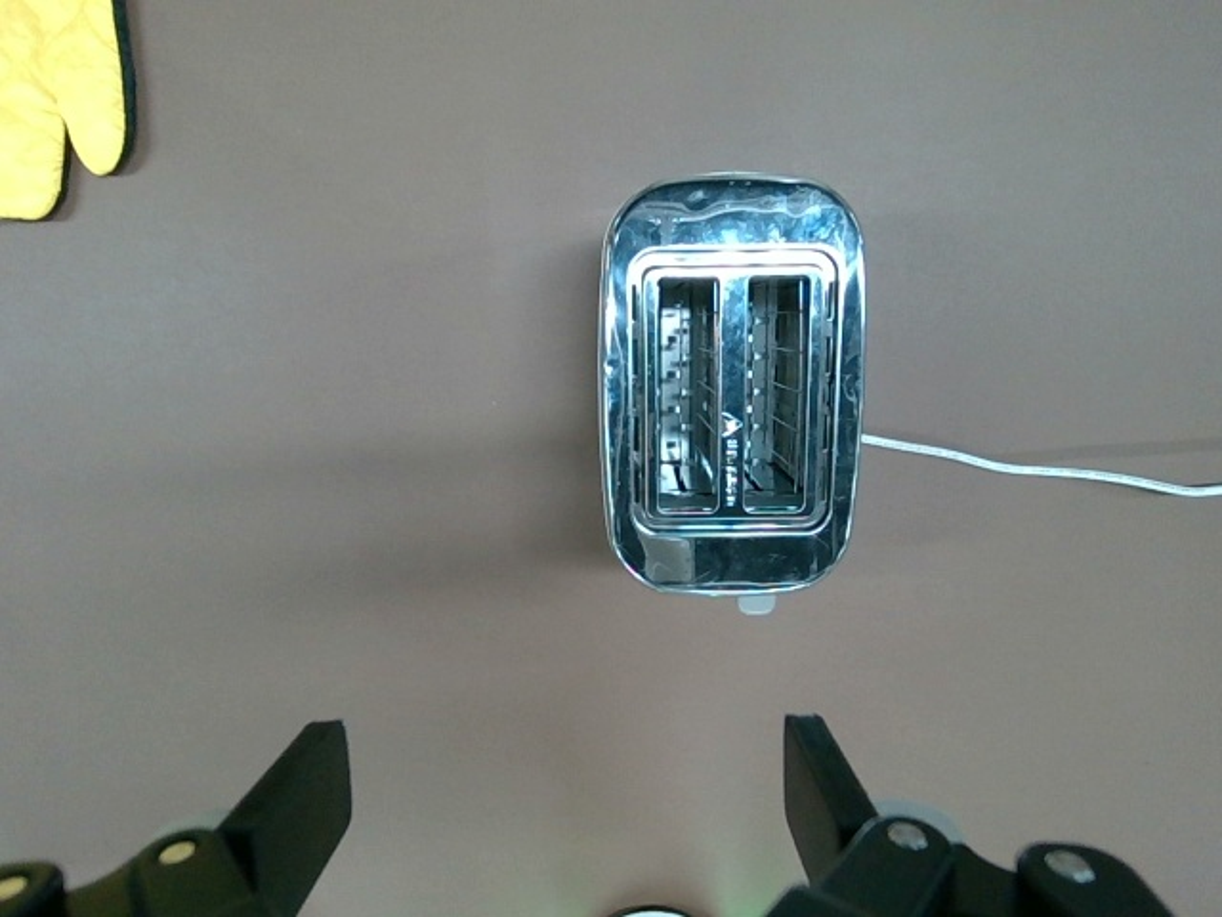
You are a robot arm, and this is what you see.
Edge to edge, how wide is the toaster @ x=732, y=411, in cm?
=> 15.5 cm
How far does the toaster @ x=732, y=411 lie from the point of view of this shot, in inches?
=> 17.2 in
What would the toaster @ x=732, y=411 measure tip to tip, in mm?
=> 245 mm
